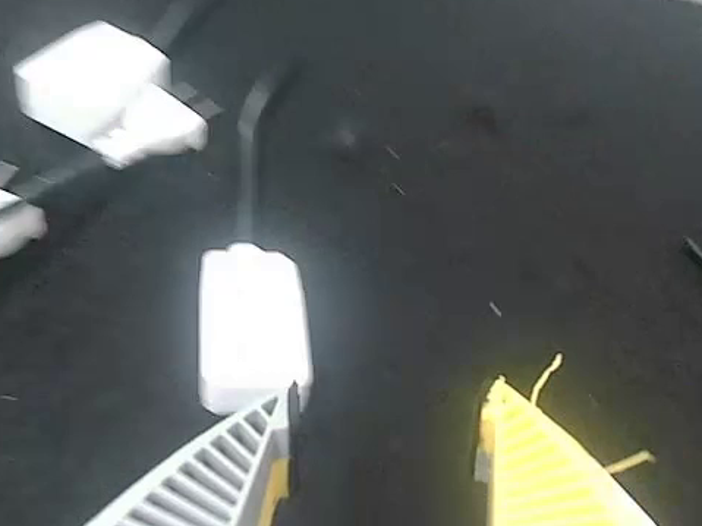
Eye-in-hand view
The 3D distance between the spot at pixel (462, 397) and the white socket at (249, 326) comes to 0.078 meters.
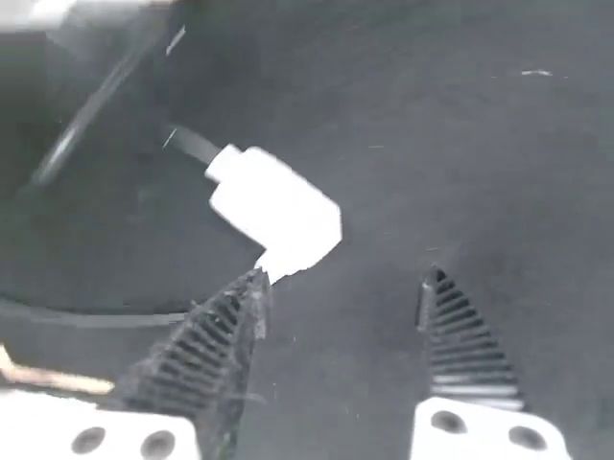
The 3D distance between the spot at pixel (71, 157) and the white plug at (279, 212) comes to 0.088 meters.
